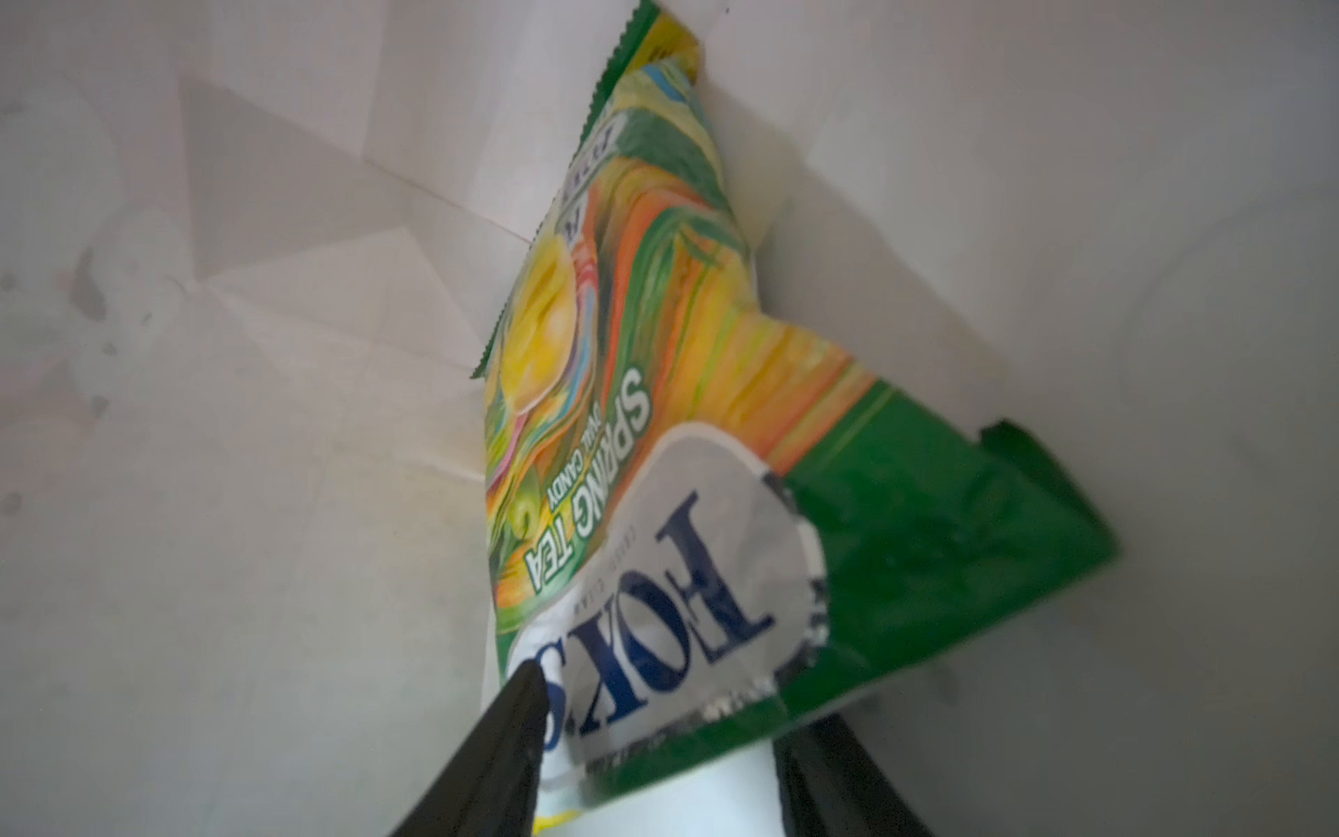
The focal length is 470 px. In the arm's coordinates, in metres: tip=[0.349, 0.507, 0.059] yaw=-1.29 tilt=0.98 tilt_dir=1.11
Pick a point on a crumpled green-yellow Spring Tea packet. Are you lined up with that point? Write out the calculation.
Crumpled green-yellow Spring Tea packet: at (630, 406)
Going straight down, the gripper lands at: (654, 683)
Gap right in the image ≈ 0.003 m
Gap up in the image ≈ 0.051 m
Image right, in the arm's axes = (cos(yaw), sin(yaw)) = (cos(-1.29), sin(-1.29)) = (0.277, -0.961)
Image up, in the arm's axes = (-sin(yaw), cos(yaw)) = (0.961, 0.277)
Move = gap right × image right + gap up × image up = 0.003 × (0.277, -0.961) + 0.051 × (0.961, 0.277) = (0.050, 0.011) m
Target = tip + move = (0.349, 0.507) + (0.050, 0.011) = (0.399, 0.518) m
Distance to move = √(0.050² + 0.011²) = 0.051 m
Lined up (within 0.02 m)? 0.051 ≥ 0.02, so no
